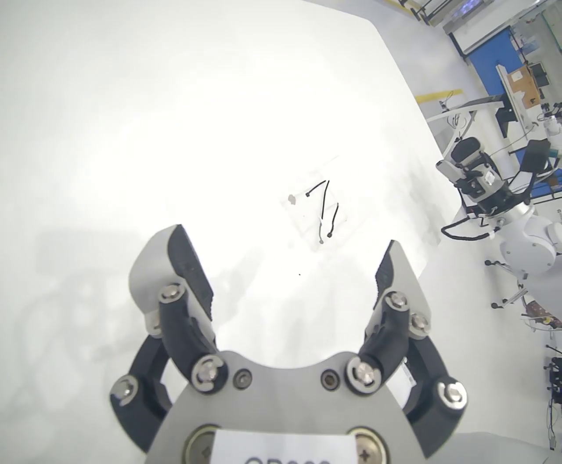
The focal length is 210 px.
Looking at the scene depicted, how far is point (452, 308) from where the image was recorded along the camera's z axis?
176.0 centimetres

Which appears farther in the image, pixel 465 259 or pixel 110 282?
pixel 465 259

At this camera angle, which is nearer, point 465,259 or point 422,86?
point 465,259

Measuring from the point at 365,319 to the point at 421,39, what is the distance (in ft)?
15.38

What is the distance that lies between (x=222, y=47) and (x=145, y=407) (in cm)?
36.4

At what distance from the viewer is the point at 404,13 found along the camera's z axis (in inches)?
118.43

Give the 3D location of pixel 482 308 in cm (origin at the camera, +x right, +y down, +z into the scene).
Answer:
(201.4, 78.9, 203.8)

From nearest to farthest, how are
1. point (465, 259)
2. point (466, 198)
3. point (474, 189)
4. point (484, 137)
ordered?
point (474, 189), point (465, 259), point (466, 198), point (484, 137)

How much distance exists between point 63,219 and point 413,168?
0.58 metres

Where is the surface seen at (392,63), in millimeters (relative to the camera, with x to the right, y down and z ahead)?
(296, -475, 561)

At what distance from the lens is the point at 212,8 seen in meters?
0.27

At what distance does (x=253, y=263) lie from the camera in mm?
226

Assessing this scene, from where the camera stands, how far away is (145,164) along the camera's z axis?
0.625 feet

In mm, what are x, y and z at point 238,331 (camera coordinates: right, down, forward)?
(-47, 97, 201)

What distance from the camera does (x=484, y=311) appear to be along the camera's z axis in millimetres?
2039

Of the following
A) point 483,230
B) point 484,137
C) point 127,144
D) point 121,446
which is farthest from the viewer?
point 484,137

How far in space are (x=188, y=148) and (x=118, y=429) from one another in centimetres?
24.4

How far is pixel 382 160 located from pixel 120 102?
1.367 feet

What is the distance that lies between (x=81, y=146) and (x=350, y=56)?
0.52m

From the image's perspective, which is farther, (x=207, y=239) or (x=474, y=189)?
(x=474, y=189)

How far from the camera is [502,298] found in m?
2.35

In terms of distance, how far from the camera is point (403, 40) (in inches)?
102.74

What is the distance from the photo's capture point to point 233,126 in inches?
9.89
